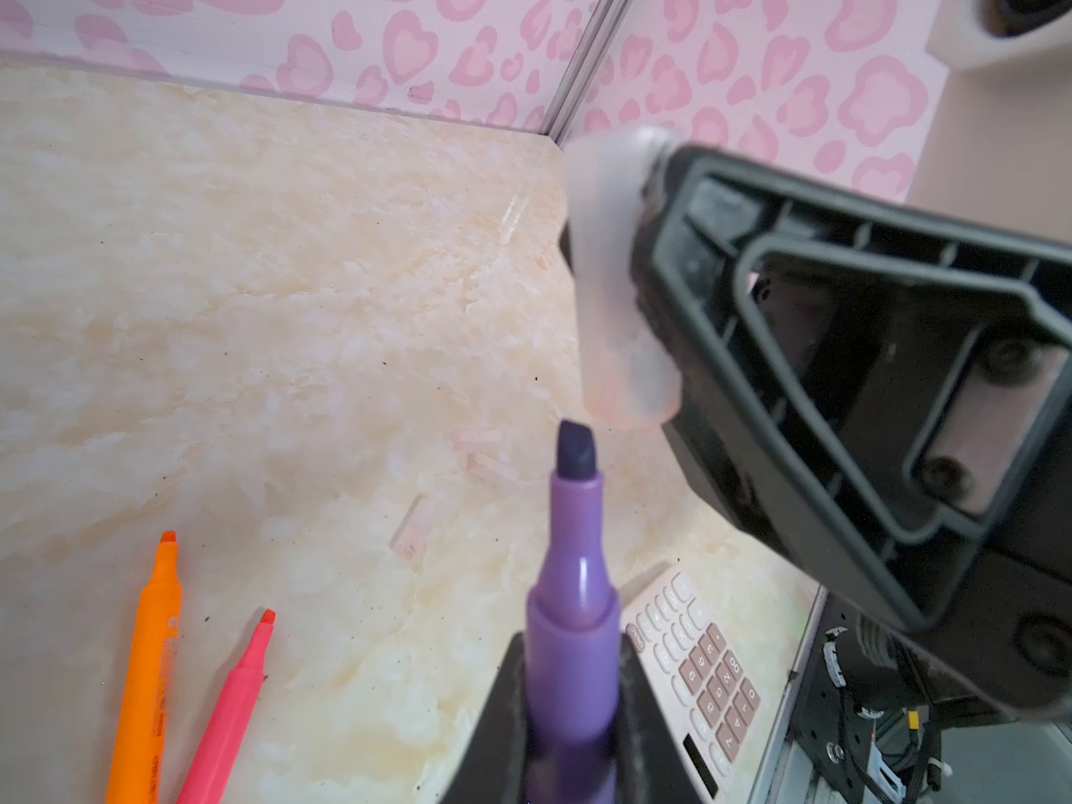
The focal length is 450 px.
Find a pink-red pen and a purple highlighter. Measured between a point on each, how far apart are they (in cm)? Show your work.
Pink-red pen: at (225, 732), depth ≈ 19.6 cm
Purple highlighter: at (565, 744), depth ≈ 6.4 cm
Offset across the image ≈ 17.4 cm
Depth offset = 19.6 - 6.4 = 13.2 cm
Distance = √(offset across the image² + depth offset²) = √(17.4² + 13.2²) = 21.8 cm
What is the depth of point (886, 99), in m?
0.533
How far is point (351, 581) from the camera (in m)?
0.262
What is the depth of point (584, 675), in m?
0.064
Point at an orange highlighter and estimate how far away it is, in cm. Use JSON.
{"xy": [140, 732], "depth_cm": 18.2}
